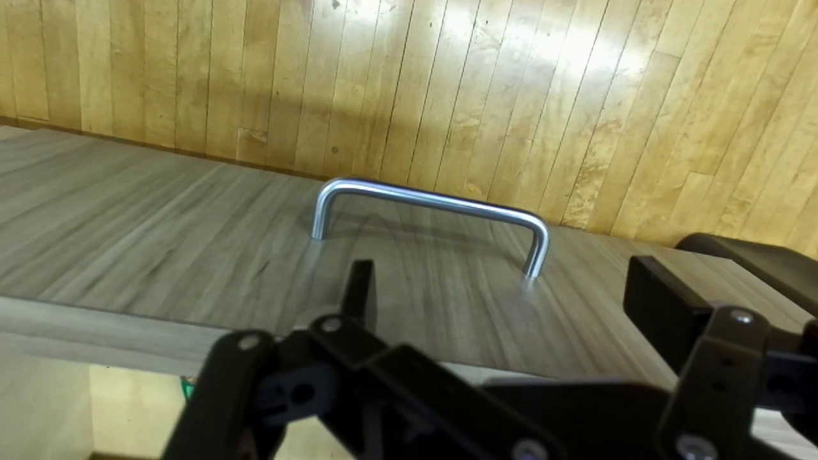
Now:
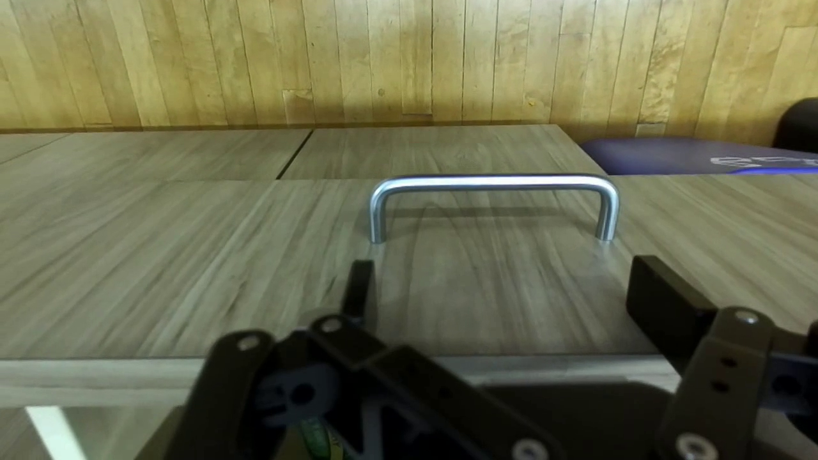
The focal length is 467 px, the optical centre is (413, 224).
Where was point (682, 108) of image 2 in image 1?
[598, 220]
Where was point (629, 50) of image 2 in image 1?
[562, 161]
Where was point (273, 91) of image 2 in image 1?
[228, 126]
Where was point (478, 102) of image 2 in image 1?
[423, 177]
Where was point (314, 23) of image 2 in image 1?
[282, 74]
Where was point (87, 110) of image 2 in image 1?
[25, 102]
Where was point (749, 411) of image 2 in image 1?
on the gripper
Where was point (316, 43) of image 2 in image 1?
[281, 92]
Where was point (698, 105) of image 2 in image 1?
[612, 220]
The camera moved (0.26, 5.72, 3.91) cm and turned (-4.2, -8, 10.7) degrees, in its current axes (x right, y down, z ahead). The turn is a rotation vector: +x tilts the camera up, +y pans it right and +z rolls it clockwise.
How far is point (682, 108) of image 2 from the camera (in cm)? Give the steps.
In image 1: (598, 220)
Lens distortion: small
With the camera's turn undone = (598, 220) rotated by (4.2, 8, -10.7) degrees = (672, 141)
Disparity in y = 141 − 108 = 33 px
Pixels from centre = 141 − 224 = -83 px
Depth = (focal length × move down − pixels from centre × move ahead) / disparity = (467 × 5.72 − (-83) × 3.91) / 33 = (2671.24 − (-324.53)) / 33 = 2995.77 / 33 = 90.8 cm
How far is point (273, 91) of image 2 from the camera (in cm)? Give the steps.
In image 1: (228, 126)
Lens distortion: small
With the camera's turn undone = (228, 126) rotated by (4.2, 8, -10.7) degrees = (280, 125)
Disparity in y = 125 − 91 = 34 px
Pixels from centre = 125 − 224 = -99 px
Depth = (focal length × move down − pixels from centre × move ahead) / disparity = (467 × 5.72 − (-99) × 3.91) / 34 = (2671.24 − (-387.09)) / 34 = 3058.33 / 34 = 90.0 cm
